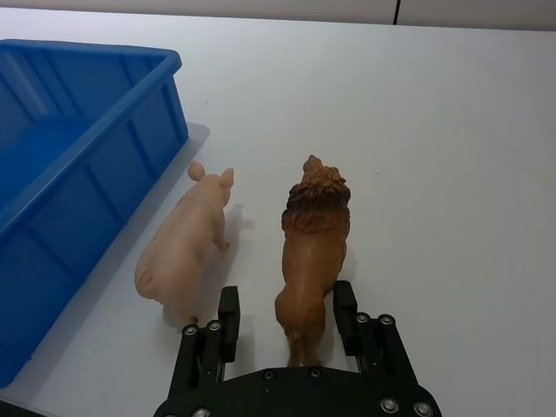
Q1. distance camera the dark brown plastic lion figurine near (314, 252)
A rough figure will do. Write numbers in words.
A1. fifteen centimetres

Q2. distance camera the plain white worktop near (434, 130)
A rough figure will do. Write numbers in words.
A2. twenty-nine centimetres

Q3. distance camera pixel (204, 45)
A rough figure will do. Write numbers in words.
A3. forty-four centimetres

